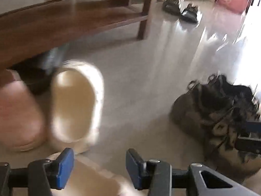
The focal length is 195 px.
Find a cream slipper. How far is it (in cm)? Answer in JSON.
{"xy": [78, 106], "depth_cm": 37.0}
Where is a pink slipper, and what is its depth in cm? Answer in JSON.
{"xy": [10, 114], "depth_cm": 33.0}
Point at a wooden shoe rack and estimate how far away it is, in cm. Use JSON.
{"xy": [41, 17], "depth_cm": 52.3}
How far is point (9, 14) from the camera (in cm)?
60.3
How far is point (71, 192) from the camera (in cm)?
25.4
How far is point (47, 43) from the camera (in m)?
0.414
